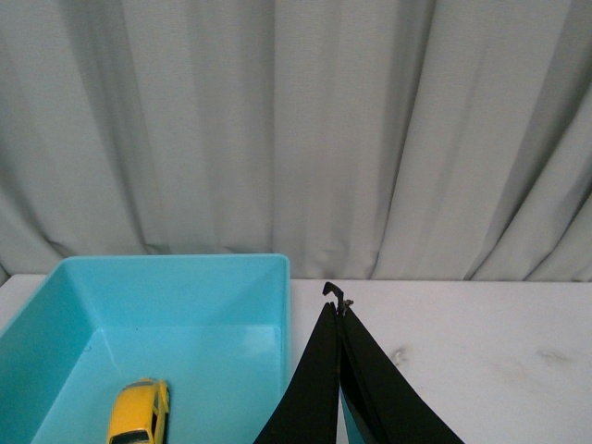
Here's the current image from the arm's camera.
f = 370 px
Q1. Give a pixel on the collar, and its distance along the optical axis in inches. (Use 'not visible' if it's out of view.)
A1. not visible

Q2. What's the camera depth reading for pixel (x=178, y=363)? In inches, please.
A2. 15.6 inches

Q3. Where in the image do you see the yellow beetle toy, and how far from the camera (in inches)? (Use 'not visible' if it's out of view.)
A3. (x=138, y=413), 12.0 inches

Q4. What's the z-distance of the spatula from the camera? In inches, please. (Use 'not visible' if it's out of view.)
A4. not visible

